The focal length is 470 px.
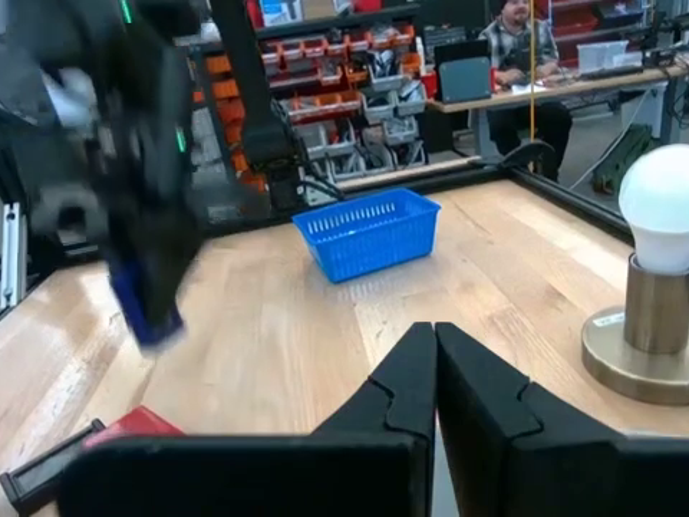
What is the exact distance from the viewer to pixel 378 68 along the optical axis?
2334 mm

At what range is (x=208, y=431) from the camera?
34.2cm

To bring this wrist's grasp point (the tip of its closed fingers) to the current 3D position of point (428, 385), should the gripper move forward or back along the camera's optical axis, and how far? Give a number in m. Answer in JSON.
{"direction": "back", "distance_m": 0.036}

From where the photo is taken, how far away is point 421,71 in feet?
7.942

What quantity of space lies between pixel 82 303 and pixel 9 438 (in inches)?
9.80

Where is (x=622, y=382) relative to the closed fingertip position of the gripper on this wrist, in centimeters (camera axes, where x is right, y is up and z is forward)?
(16.0, -6.1, 17.8)

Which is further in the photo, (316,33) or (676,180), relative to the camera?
(316,33)

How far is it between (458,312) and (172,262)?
9.60 inches

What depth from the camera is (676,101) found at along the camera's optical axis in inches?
110.47

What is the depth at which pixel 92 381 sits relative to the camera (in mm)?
438

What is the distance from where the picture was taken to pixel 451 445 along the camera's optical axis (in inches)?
3.30

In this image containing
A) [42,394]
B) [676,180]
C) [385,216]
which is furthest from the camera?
[385,216]

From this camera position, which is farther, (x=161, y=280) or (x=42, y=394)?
(x=42, y=394)

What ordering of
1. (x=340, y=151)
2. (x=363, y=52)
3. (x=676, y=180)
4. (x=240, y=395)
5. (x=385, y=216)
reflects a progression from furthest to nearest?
(x=340, y=151) → (x=363, y=52) → (x=385, y=216) → (x=240, y=395) → (x=676, y=180)

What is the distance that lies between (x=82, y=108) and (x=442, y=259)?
0.372 meters

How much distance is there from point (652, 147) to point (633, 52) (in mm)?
671

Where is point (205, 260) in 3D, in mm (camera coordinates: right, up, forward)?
(-190, -3, 667)

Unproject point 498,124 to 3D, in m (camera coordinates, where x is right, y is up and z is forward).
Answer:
(0.905, 0.784, 2.661)

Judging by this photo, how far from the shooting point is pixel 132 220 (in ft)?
1.030

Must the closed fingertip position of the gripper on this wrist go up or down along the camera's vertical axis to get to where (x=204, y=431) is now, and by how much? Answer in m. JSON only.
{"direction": "down", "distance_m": 0.105}

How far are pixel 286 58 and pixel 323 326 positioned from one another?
2198 millimetres

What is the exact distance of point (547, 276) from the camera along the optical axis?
0.445 meters

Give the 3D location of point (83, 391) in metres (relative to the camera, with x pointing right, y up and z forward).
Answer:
(-0.226, -0.116, 0.426)

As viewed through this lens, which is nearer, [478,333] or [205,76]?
[478,333]

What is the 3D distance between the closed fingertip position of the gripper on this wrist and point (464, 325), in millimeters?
306

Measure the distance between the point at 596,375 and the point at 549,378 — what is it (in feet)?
0.103

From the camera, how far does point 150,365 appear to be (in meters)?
0.441
